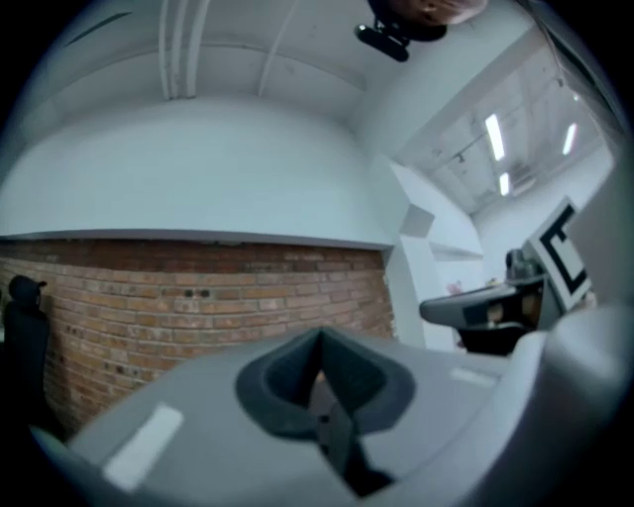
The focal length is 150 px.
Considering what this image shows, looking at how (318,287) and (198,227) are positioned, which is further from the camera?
(318,287)

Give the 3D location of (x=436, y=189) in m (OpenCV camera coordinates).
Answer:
(2.174, -1.190, 2.192)

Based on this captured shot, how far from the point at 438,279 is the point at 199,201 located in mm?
1528

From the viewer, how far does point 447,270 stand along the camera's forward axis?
59.46 inches

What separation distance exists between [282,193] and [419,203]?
895 millimetres

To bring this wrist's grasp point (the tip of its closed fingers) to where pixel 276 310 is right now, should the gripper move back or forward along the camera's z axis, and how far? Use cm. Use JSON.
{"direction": "forward", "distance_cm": 51.6}

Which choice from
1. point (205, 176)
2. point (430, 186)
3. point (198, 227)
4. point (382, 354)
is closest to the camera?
point (382, 354)

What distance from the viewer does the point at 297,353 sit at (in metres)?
0.08

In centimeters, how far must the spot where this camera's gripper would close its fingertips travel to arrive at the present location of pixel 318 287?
64.9

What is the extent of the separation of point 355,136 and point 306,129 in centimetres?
68.3

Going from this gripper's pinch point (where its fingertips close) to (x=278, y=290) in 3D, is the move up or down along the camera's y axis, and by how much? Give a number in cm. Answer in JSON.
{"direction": "down", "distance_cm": 11.4}

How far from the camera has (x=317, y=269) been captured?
0.78 metres

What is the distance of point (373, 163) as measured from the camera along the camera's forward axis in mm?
1064

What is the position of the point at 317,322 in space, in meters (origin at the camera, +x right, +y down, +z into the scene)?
(-0.002, 0.329, 0.681)

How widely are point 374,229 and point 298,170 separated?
588 mm

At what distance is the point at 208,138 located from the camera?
63.2 cm

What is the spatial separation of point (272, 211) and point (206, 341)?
0.61m

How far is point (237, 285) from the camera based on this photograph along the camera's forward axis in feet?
1.94

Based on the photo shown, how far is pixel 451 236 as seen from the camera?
1.57m

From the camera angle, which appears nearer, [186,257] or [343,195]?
[186,257]

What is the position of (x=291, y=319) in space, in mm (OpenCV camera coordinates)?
(-119, 296, 638)

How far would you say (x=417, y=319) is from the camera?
29.65 inches

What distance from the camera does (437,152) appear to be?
5.939 feet

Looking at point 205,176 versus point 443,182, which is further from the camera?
point 443,182

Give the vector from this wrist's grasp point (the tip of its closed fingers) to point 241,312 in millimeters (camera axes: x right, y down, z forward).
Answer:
(-328, 191, 451)

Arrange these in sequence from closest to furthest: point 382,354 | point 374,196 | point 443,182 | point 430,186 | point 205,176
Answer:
point 382,354 < point 205,176 < point 374,196 < point 430,186 < point 443,182

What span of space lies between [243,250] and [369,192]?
3.135 ft
